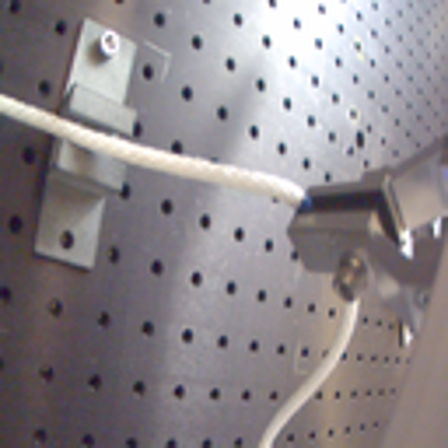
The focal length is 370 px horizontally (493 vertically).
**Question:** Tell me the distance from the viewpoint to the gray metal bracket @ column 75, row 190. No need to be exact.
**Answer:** 16 cm

